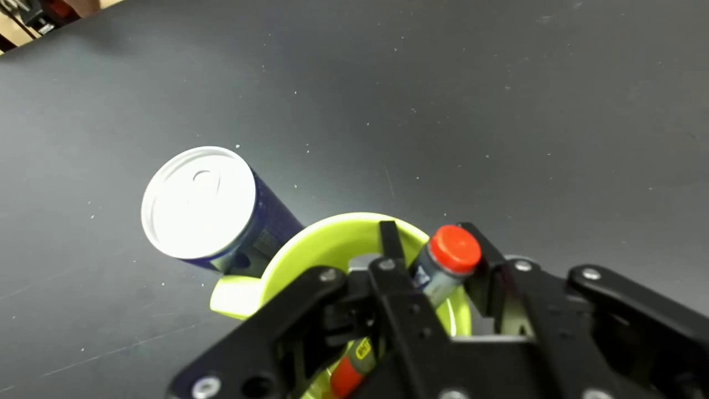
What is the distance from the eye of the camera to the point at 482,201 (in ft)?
0.85

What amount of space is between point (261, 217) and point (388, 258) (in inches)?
2.67

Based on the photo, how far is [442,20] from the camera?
318mm

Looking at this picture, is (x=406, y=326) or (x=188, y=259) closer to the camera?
(x=406, y=326)

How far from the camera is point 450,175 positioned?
0.884 feet

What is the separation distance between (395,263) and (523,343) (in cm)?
4.6

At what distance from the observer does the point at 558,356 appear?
80mm

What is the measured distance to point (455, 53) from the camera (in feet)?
1.00

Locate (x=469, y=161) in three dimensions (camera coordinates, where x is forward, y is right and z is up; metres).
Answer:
(0.271, 0.075, 0.027)

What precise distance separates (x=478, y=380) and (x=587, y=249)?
0.20 m

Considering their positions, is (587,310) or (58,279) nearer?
(587,310)

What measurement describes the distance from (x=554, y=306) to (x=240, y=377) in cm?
7.5

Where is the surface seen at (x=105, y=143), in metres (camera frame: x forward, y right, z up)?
(0.323, -0.200, 0.046)

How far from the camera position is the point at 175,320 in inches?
10.29

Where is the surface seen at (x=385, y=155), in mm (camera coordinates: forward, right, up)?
(282, 20, 32)

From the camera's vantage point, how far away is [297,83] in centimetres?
31.6

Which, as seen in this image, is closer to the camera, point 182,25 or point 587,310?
point 587,310

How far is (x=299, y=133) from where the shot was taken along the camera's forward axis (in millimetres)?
299

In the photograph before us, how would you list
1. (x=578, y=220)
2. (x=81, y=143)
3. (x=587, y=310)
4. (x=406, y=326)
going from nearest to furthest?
(x=406, y=326) < (x=587, y=310) < (x=578, y=220) < (x=81, y=143)

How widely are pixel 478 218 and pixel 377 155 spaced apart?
80mm

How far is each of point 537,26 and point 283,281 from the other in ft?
0.89

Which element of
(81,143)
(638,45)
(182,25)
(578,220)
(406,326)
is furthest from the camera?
(182,25)

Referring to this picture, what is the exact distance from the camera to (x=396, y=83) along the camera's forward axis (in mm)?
302
